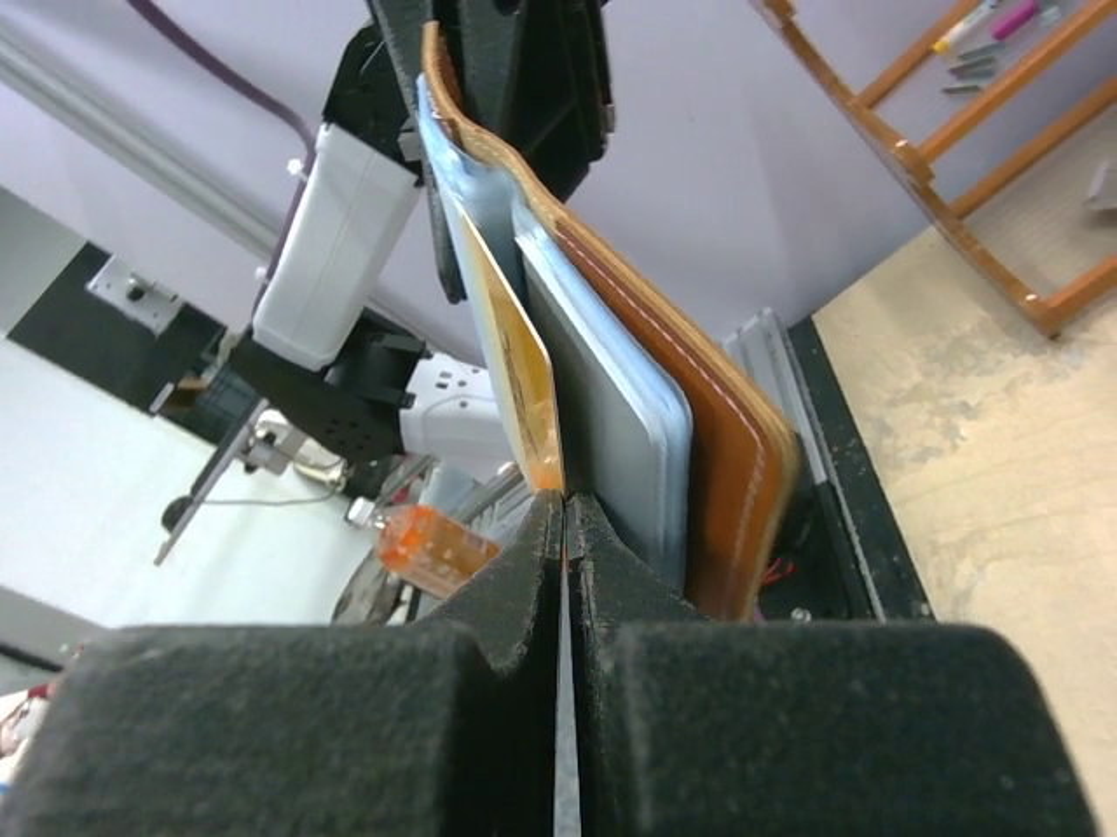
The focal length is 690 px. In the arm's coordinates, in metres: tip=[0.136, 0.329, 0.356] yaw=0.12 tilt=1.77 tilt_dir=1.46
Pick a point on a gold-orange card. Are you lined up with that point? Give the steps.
Gold-orange card: at (520, 375)
Spot straight below the gripper: (564, 500)
Gap right in the picture ≈ 0.013 m (as if seen from straight overhead; perspective puts the point's pixel left of the landing spot)
Gap up in the picture ≈ 0.008 m
Picture right, in the arm's axes = (cos(yaw), sin(yaw)) = (cos(0.12), sin(0.12)) = (0.993, 0.120)
Picture up, in the arm's axes = (-sin(yaw), cos(yaw)) = (-0.120, 0.993)
Move = gap right * picture right + gap up * picture up = 0.013 * (0.993, 0.120) + 0.008 * (-0.120, 0.993) = (0.012, 0.010) m
Goal = tip + move = (0.136, 0.329) + (0.012, 0.010) = (0.148, 0.339) m
Length of the move = sqrt(0.012^2 + 0.010^2) = 0.016 m
Lined up (within 0.02 m)? 0.016 < 0.02, so yes
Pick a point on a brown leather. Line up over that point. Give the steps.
Brown leather: at (746, 454)
Spot straight below the gripper: (564, 500)
Gap right in the picture ≈ 0.045 m
Gap up in the picture ≈ -0.035 m (as if seen from straight overhead; perspective puts the point's pixel above the landing spot)
Picture right, in the arm's axes = (cos(yaw), sin(yaw)) = (cos(0.12), sin(0.12)) = (0.993, 0.120)
Picture up, in the arm's axes = (-sin(yaw), cos(yaw)) = (-0.120, 0.993)
Move = gap right * picture right + gap up * picture up = 0.045 * (0.993, 0.120) + (-0.035) * (-0.120, 0.993) = (0.049, -0.029) m
Goal = tip + move = (0.136, 0.329) + (0.049, -0.029) = (0.185, 0.300) m
Length of the move = sqrt(0.049^2 + (-0.029)^2) = 0.057 m
Already lined up (within 0.02 m)? 0.057 >= 0.02, so no
